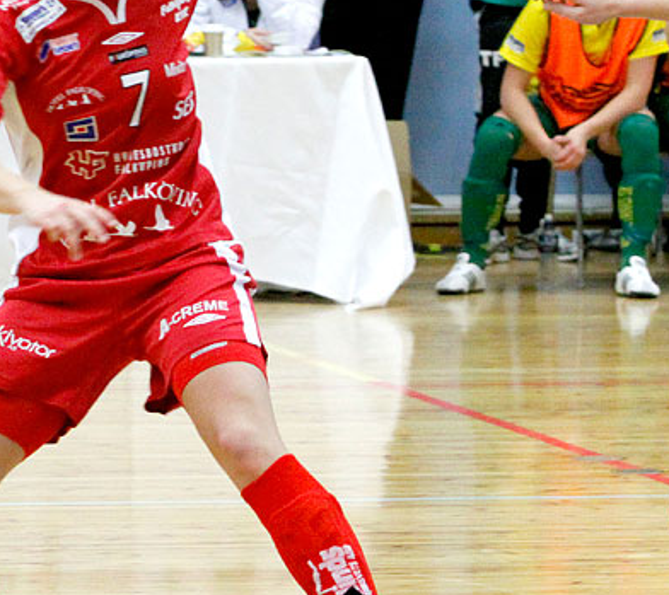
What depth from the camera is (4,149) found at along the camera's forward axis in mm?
15005

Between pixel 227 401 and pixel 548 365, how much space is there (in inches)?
295

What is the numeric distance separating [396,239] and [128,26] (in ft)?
32.5

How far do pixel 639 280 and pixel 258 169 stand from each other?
2.01 m

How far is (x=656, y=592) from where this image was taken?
7097 millimetres

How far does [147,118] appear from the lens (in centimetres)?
577

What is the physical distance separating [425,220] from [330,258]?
16.7 feet

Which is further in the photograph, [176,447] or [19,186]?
[176,447]

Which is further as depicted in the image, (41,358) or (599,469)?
(599,469)

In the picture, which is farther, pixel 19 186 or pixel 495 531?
pixel 495 531

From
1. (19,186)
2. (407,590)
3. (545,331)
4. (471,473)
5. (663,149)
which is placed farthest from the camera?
(663,149)

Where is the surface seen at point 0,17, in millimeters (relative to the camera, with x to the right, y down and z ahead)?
(-508, -427, 5639)

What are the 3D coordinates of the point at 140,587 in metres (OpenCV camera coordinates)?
(-0.38, 0.57, 7.27)

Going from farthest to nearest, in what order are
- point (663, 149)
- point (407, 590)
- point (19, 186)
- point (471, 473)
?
1. point (663, 149)
2. point (471, 473)
3. point (407, 590)
4. point (19, 186)

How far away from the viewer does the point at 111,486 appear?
9.19 metres

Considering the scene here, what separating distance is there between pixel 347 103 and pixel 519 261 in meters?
4.32

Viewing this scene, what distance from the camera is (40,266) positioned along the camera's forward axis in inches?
224

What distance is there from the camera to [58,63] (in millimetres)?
5702

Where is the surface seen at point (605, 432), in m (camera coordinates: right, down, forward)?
(0.77, 0.38, 10.46)

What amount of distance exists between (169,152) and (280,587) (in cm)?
167

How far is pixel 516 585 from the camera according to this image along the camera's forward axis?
23.7ft

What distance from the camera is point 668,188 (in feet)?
67.8

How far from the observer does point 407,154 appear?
1825cm
